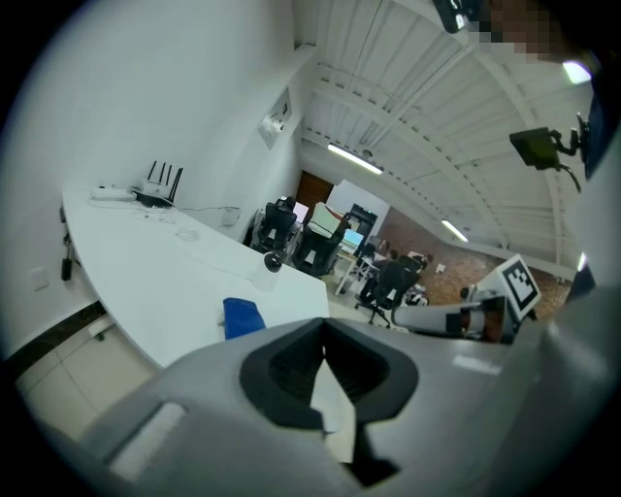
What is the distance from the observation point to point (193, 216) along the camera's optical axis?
90.8 centimetres

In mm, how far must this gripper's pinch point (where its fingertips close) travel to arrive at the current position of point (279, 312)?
304

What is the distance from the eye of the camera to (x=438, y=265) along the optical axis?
4186 mm

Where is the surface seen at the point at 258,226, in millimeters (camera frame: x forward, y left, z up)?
(2294, 956, 320)

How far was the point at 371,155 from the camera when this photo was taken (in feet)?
7.239

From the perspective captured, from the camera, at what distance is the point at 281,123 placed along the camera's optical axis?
140.0cm

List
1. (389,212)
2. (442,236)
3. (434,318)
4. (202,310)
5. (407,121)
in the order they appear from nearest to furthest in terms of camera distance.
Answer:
(434,318) < (202,310) < (407,121) < (442,236) < (389,212)

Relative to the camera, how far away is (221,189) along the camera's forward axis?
1.088 metres

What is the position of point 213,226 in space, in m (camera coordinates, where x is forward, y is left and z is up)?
(1.202, 0.965, 0.182)

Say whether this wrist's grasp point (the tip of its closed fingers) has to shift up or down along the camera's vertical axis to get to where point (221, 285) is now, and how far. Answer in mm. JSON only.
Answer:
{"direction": "down", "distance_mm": 53}

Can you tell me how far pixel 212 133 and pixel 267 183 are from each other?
5.421 feet

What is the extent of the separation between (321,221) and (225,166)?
107.4cm

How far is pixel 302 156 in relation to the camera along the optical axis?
3628 mm

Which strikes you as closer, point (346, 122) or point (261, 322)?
point (261, 322)

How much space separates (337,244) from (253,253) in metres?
1.238

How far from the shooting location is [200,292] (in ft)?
0.910

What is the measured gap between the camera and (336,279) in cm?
314.9

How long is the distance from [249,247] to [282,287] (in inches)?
94.60

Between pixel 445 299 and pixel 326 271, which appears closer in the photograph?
pixel 326 271

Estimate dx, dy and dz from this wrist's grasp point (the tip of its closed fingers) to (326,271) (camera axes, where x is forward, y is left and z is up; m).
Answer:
(1.758, -0.118, -0.274)

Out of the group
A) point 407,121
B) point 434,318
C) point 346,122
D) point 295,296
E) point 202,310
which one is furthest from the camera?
point 346,122

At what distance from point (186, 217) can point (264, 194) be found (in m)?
2.040

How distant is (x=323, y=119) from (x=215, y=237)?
3.023 m

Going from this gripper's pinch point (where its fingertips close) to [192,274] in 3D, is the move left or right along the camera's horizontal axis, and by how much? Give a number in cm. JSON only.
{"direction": "left", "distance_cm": 33.4}

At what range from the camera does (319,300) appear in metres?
0.526

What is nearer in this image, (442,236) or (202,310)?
(202,310)

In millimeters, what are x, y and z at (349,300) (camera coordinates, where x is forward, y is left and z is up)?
(2451, -580, -959)
